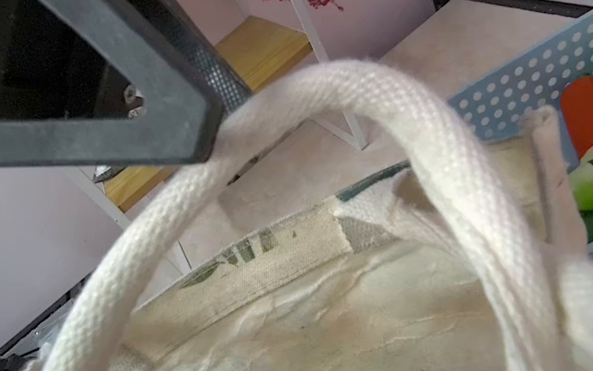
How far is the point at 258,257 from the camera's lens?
0.195 meters

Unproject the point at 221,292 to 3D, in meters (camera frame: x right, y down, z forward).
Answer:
(-0.034, 0.046, 0.200)

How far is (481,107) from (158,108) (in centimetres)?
42.5

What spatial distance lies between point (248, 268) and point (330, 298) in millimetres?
42

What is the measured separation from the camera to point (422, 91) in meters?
0.097

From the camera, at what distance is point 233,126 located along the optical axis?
0.103 metres

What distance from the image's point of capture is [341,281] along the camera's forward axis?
20.4cm

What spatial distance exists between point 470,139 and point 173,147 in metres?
0.062

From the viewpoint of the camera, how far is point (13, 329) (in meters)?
0.722

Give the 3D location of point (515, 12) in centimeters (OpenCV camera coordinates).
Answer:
(30.6, -22.6, 62.1)

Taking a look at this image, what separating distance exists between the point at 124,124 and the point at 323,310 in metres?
0.143

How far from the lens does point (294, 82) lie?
102mm

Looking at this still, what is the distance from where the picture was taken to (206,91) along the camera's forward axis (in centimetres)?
9.5

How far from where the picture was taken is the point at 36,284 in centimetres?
70.6

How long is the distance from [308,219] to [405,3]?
0.683 meters

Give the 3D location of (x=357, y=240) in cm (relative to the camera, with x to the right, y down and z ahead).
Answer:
(2.6, 2.2, 19.2)

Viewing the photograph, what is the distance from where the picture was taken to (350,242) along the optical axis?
0.193 m
